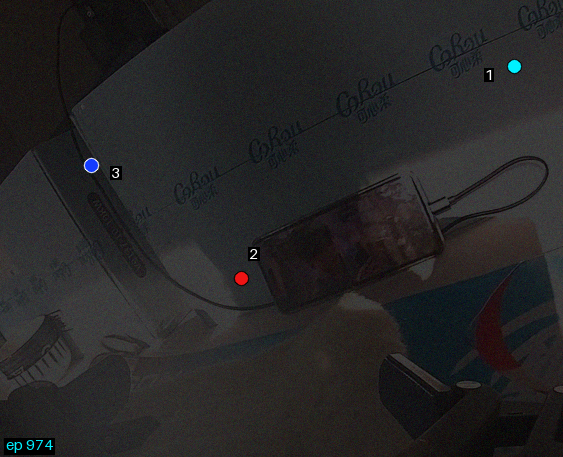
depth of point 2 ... 0.440 metres
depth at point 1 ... 0.313 metres
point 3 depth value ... 0.498 metres
